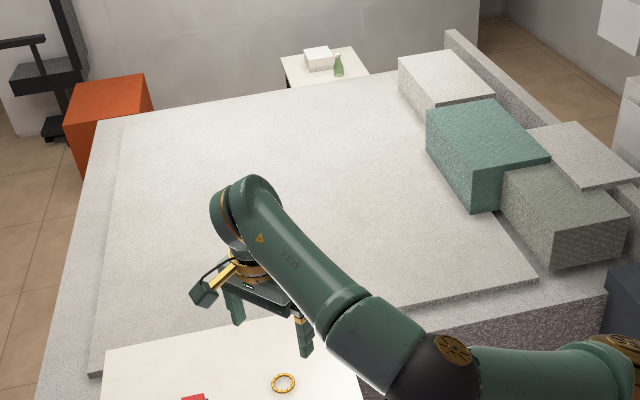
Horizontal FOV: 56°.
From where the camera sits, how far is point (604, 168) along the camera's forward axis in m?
2.11

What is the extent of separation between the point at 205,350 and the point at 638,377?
3.493 feet

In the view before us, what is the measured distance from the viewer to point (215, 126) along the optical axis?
3.04 meters

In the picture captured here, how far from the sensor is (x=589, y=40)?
13.856ft

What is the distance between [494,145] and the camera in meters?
2.28

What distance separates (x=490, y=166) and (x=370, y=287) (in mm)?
622

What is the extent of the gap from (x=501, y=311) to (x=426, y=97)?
1168 millimetres

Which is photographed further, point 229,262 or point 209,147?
point 209,147

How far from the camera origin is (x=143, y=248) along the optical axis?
7.505 ft

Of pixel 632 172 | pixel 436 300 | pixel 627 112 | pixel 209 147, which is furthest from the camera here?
pixel 209 147

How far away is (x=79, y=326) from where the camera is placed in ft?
6.64

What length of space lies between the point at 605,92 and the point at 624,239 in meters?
2.44

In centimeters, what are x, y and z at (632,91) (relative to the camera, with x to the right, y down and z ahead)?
(120.8, -41.9, 234.5)

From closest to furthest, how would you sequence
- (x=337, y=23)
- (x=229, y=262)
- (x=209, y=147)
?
(x=229, y=262) → (x=209, y=147) → (x=337, y=23)

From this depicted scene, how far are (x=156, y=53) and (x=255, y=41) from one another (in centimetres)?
68.4

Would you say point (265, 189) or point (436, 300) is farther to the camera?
point (436, 300)

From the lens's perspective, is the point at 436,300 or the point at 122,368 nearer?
the point at 122,368

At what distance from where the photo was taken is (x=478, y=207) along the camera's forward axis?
2253mm

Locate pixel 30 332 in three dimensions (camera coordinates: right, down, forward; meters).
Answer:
(-1.301, 0.596, 2.726)

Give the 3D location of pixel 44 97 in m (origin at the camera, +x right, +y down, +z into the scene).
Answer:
(-1.900, -0.707, 4.183)

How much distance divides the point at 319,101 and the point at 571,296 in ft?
5.51

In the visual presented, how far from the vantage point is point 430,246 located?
2146mm

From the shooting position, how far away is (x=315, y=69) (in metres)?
3.58
